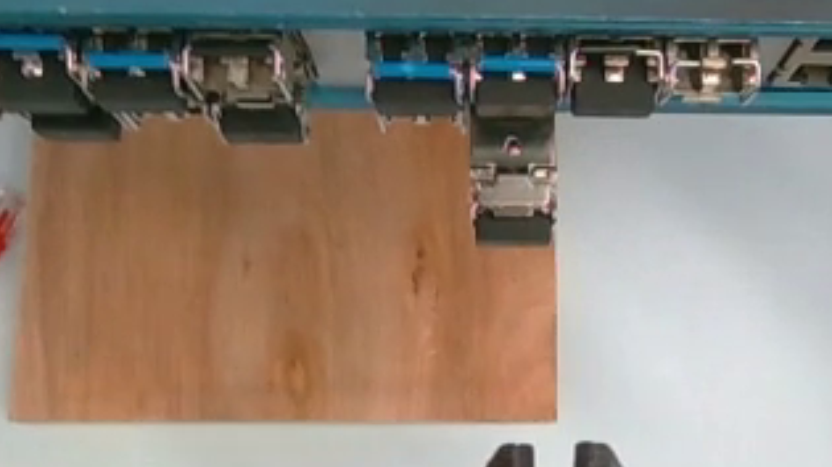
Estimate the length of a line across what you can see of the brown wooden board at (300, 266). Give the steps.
Real size: about 22.0 cm
Endpoints: (25, 266), (555, 266)
Size in the image = 555 - 25 = 530 px
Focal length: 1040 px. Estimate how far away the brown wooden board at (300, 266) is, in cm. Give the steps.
Depth = focal length * real size / size in the image = 1040 * 22.0 / 530 = 43.2 cm
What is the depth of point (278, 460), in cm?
43.0
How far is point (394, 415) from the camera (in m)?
0.429
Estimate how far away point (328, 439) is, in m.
0.433
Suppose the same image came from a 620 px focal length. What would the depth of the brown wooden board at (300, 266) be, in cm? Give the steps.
Depth = focal length * real size / size in the image = 620 * 22.0 / 530 = 25.7 cm
